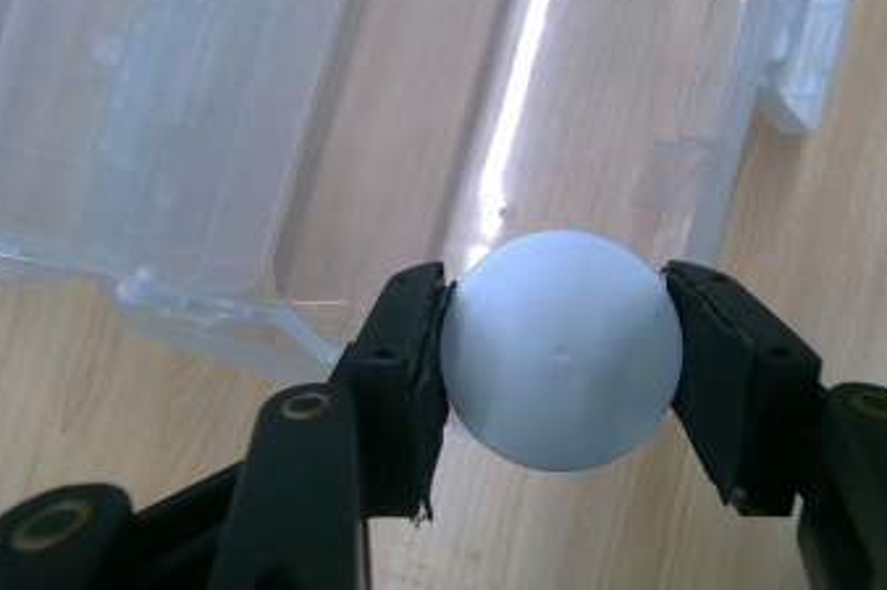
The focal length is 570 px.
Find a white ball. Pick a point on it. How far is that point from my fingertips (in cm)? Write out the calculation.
Where the fingertips would meet: at (544, 313), depth ≈ 11.4 cm
White ball: at (562, 329), depth ≈ 8.9 cm
Ahead = object depth - fingertip depth = 8.9 - 11.4 = -2.5 cm
Right of the fingertips ≈ 0.1 cm
Down from the fingertips ≈ 0.1 cm
Straight-line distance = √(ahead² + right² + down²) = √((-2.5)² + 0.1² + 0.1²) = 2.5 cm
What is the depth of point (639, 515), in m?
0.250
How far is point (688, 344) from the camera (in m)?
0.091
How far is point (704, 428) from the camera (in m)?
0.085
